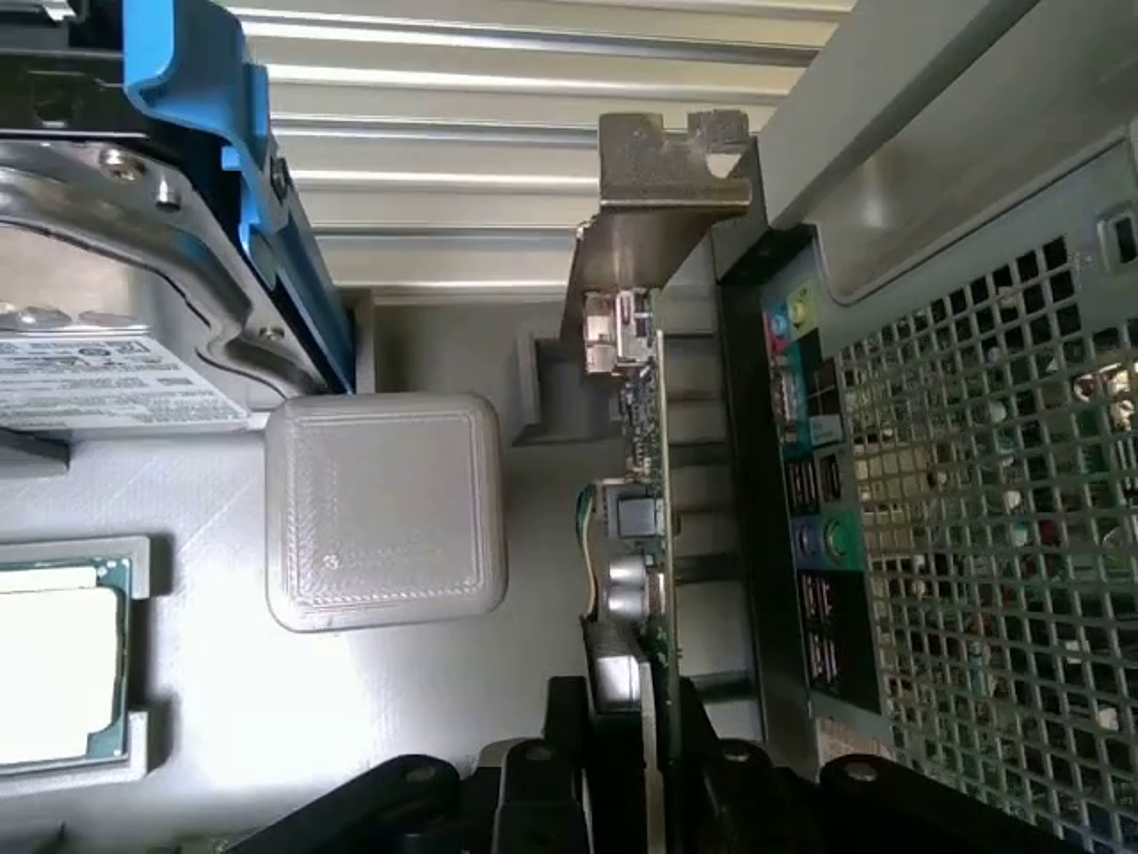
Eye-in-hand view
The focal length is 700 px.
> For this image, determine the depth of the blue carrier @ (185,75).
Somewhere near 7.7 cm.
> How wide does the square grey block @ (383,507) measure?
About 2.9 cm.
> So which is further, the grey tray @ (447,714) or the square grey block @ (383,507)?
It would be the grey tray.
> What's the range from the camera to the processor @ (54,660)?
18.7 cm.
